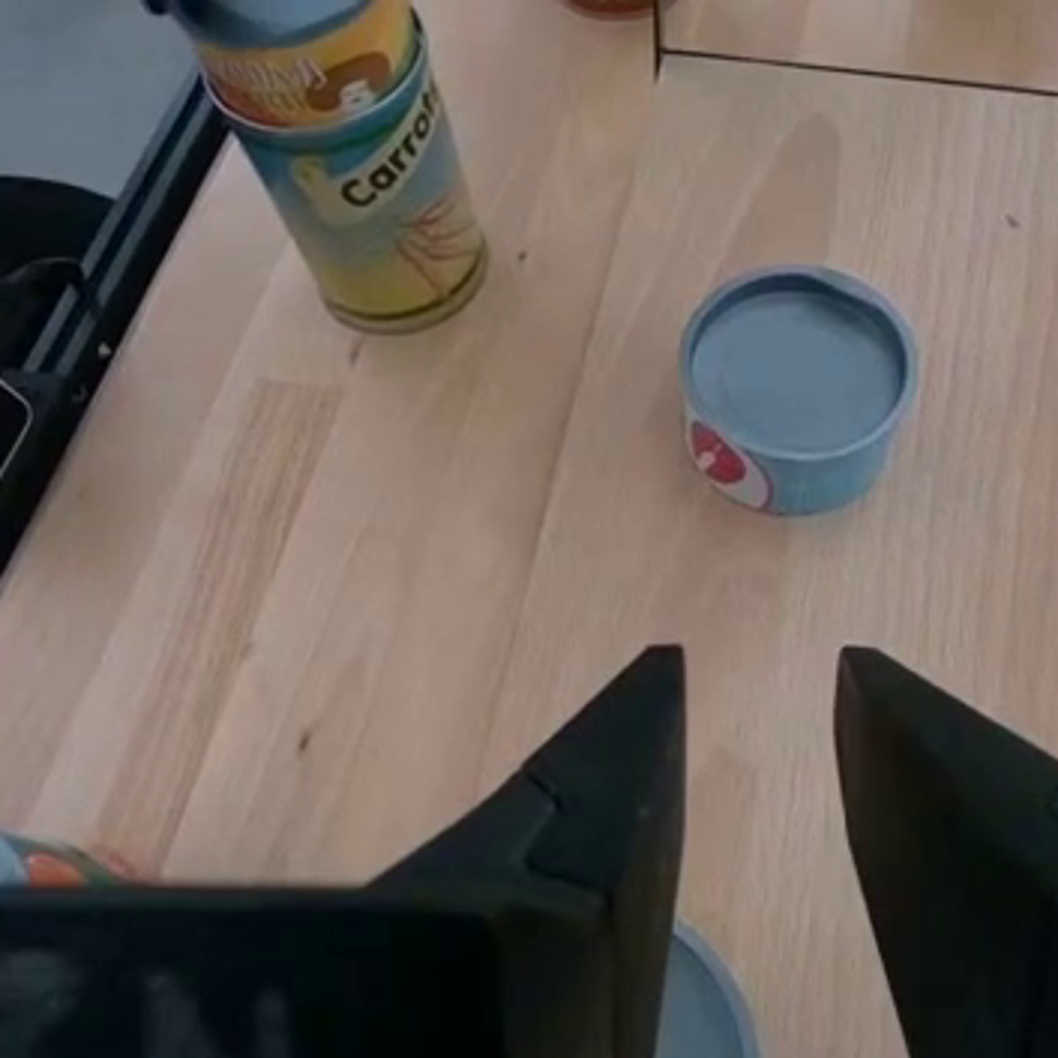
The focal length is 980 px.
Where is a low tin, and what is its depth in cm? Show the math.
Pixel: (801, 382)
Edges: (800, 268), (800, 514)
Size in the image = 514 - 268 = 246 px
Actual size ≈ 7.1 cm
Distance from the camera = focal length × actual size / size in the image = 980 × 7.1 / 246 = 28.3 cm
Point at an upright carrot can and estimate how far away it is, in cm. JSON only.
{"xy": [346, 166], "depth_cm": 29.8}
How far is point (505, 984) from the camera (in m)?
0.035
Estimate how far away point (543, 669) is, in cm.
26.4
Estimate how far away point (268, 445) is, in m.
0.349
